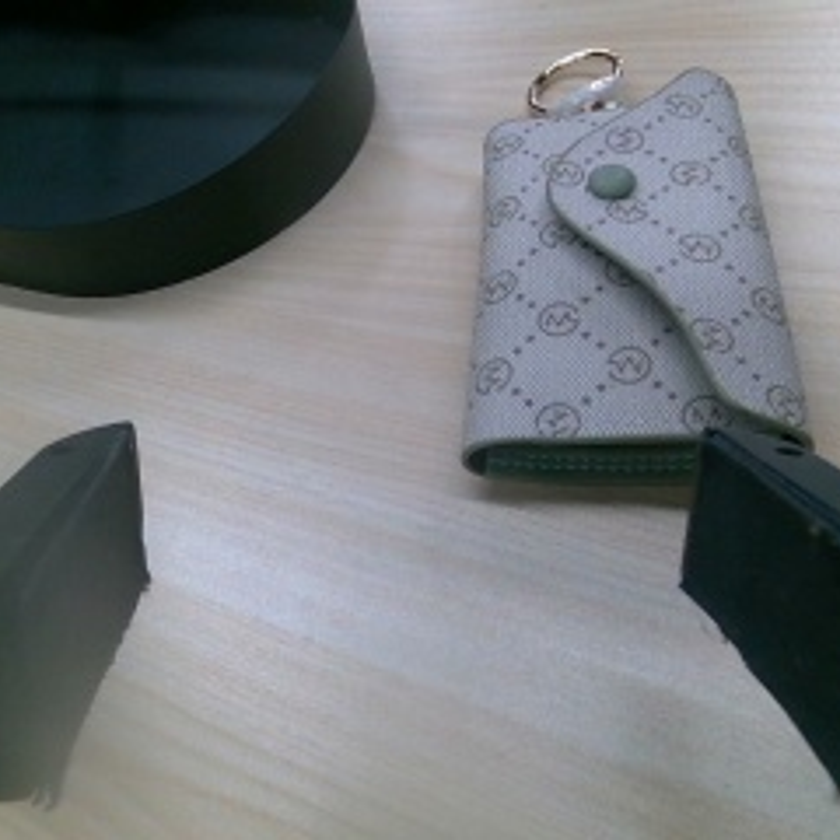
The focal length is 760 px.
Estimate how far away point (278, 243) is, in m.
0.229
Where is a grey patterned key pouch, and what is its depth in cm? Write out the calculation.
Position in the image: (631, 351)
Edges: (476, 321), (770, 257)
Size in pixels = sqrt((770 - 476)^2 + (321 - 257)^2) = 301 px
True size: about 6.1 cm
Depth = focal length * true size / size in pixels = 760 * 6.1 / 301 = 15.4 cm
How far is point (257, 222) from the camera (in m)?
0.225
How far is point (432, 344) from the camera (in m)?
0.193
